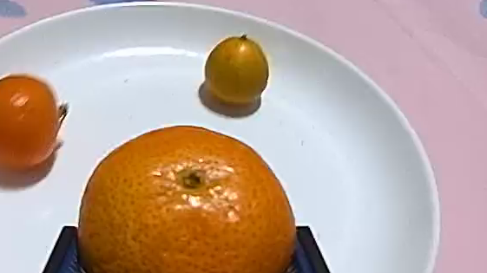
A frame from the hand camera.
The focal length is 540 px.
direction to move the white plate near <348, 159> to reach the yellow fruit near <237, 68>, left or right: left
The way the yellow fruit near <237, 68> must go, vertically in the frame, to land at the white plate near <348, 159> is down.
